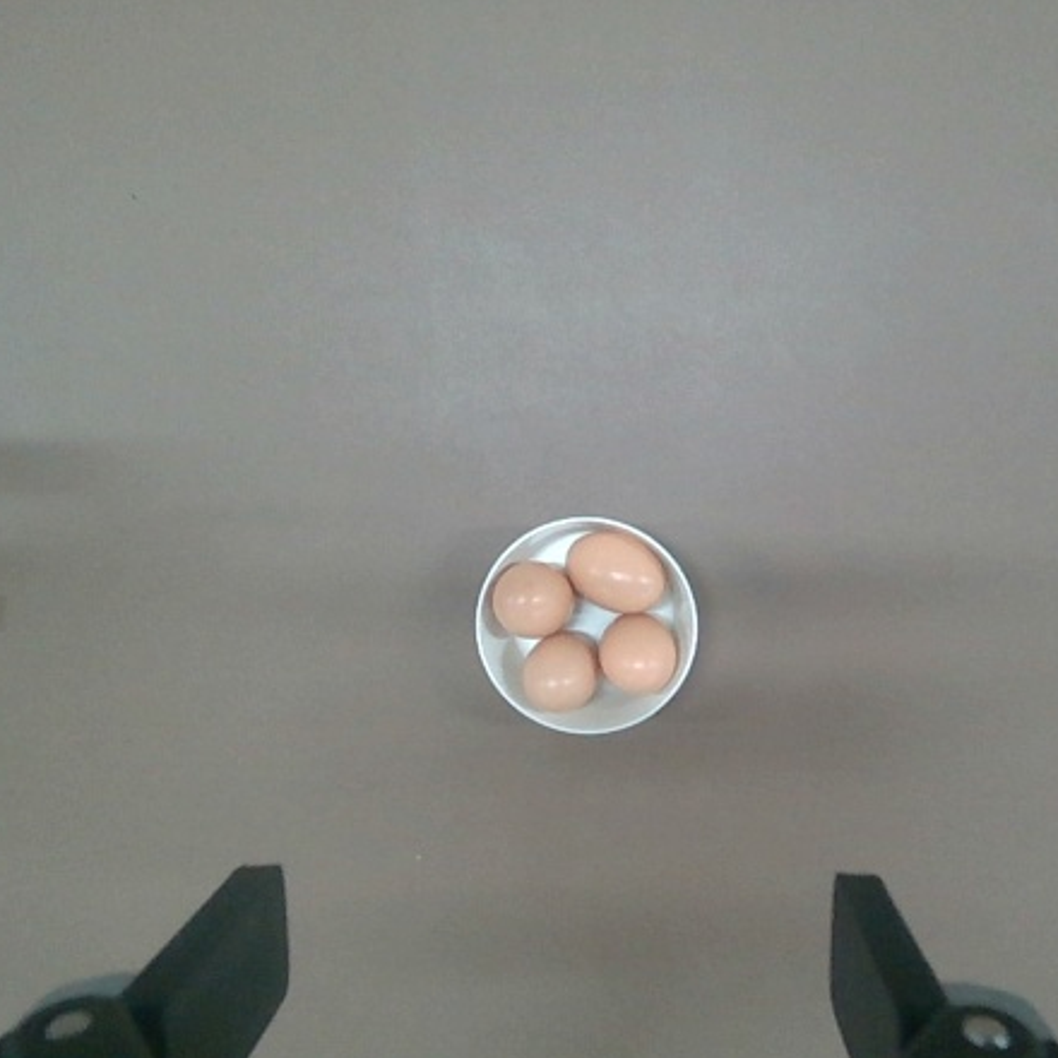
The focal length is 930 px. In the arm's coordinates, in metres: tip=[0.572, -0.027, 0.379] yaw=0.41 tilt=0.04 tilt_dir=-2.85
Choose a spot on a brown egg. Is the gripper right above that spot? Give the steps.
Brown egg: pixel (636, 643)
Where the gripper would land: (625, 597)
Error right in the picture ≈ 0.005 m
Error up in the picture ≈ -0.024 m
Picture right, in the arm's axes = (cos(yaw), sin(yaw)) = (cos(0.41), sin(0.41)) = (0.917, 0.399)
Picture up, in the arm's axes = (-sin(yaw), cos(yaw)) = (-0.399, 0.917)
Move = error right × picture right + error up × picture up = 0.005 × (0.917, 0.399) + (-0.024) × (-0.399, 0.917) = (0.014, -0.020) m
Goal = tip + move = (0.572, -0.027) + (0.014, -0.020) = (0.586, -0.047) m
Distance to move = √(0.014² + (-0.020)²) = 0.024 m
Lined up (within 0.02 m)? 0.024 ≥ 0.02, so no
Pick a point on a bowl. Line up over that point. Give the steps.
Bowl: pixel (614, 710)
Where the gripper would land: (625, 597)
Error right in the picture ≈ -0.008 m
Error up in the picture ≈ -0.063 m
Picture right, in the arm's axes = (cos(yaw), sin(yaw)) = (cos(0.41), sin(0.41)) = (0.917, 0.399)
Picture up, in the arm's axes = (-sin(yaw), cos(yaw)) = (-0.399, 0.917)
Move = error right × picture right + error up × picture up = -0.008 × (0.917, 0.399) + (-0.063) × (-0.399, 0.917) = (0.018, -0.061) m
Goal = tip + move = (0.572, -0.027) + (0.018, -0.061) = (0.590, -0.088) m
Distance to move = √(0.018² + (-0.061)²) = 0.064 m
Lined up already (within 0.02 m)? 0.064 ≥ 0.02, so no
